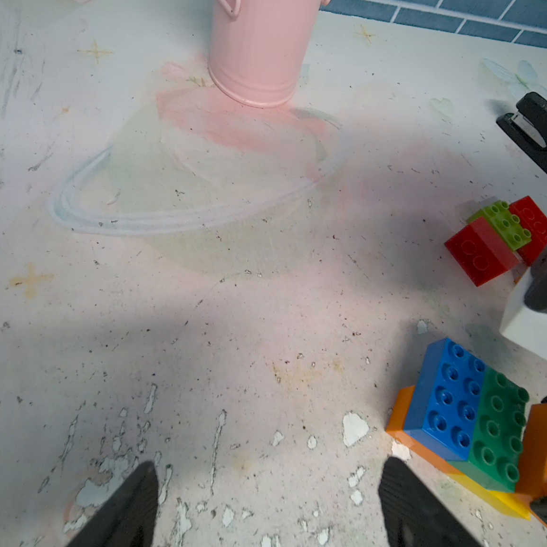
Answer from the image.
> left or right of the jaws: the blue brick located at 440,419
right
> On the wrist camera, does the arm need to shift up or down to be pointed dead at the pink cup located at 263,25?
up
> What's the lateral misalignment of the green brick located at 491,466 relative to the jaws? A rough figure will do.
right 13 cm
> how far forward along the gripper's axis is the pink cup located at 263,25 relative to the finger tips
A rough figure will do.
25 cm
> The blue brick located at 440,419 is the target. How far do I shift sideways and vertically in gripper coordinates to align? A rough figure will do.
right 10 cm; down 7 cm
